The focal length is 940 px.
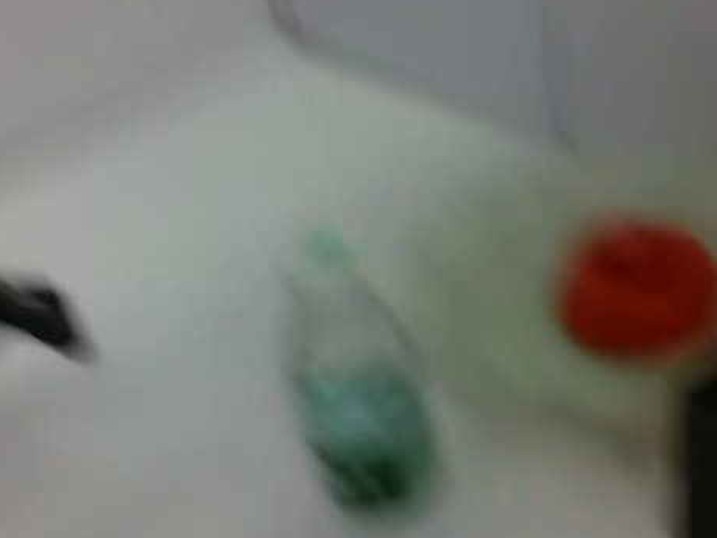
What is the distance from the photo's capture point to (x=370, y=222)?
677 mm

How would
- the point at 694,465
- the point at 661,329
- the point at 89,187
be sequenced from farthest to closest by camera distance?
the point at 89,187
the point at 661,329
the point at 694,465

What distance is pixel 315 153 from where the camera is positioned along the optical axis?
77.3 cm

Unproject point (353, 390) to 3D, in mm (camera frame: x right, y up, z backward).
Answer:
(-2, -54, -415)

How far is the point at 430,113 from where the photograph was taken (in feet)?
2.56

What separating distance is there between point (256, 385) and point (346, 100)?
1.144 ft

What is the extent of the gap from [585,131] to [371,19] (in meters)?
0.25

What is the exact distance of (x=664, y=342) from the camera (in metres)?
0.50

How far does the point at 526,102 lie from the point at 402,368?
34.4 cm

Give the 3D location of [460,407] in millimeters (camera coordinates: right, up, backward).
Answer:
(56, -76, -517)

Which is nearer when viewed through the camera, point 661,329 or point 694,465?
point 694,465

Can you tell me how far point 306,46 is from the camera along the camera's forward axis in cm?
94.4

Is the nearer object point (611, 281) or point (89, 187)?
point (611, 281)

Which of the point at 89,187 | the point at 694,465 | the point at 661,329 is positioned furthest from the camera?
the point at 89,187

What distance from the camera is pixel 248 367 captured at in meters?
0.58

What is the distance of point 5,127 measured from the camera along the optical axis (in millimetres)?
899

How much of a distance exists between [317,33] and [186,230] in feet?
0.98

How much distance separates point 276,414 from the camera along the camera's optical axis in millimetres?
544

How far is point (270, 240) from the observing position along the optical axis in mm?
686

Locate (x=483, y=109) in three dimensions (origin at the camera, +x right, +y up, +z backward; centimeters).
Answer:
(10.1, 12.8, -75.8)

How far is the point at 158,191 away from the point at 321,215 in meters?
0.17

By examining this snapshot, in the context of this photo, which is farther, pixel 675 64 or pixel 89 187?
pixel 89 187

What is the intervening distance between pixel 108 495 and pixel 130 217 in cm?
29.1
